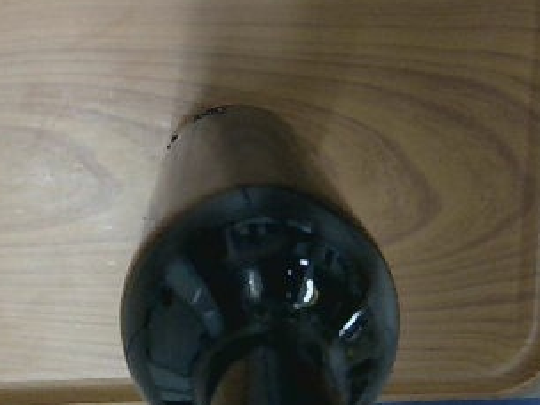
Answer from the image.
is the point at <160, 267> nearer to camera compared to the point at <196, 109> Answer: yes
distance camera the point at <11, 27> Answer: about 13.8 in
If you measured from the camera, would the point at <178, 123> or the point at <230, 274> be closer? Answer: the point at <230, 274>
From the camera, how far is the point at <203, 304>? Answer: about 7.7 in
